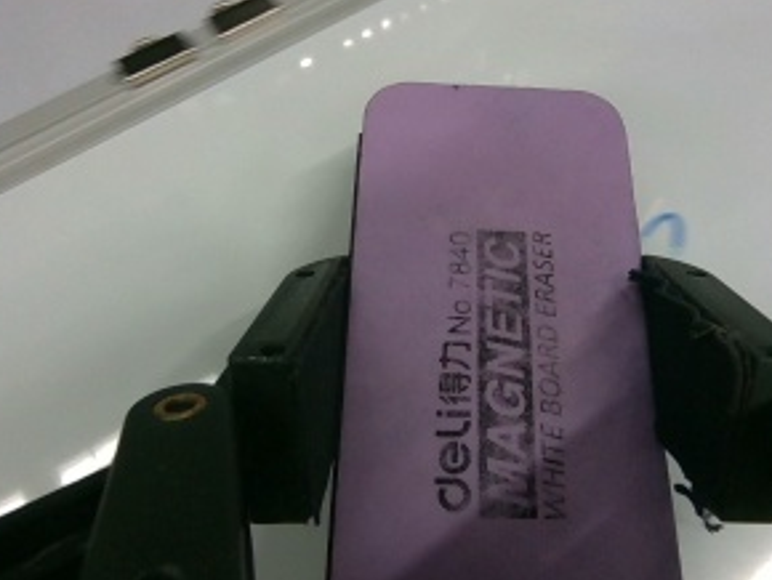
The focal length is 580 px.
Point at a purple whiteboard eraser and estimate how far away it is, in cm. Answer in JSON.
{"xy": [504, 498], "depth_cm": 7.8}
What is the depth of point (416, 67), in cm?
15.0
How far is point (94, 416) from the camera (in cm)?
11.7
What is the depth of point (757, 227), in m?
0.135
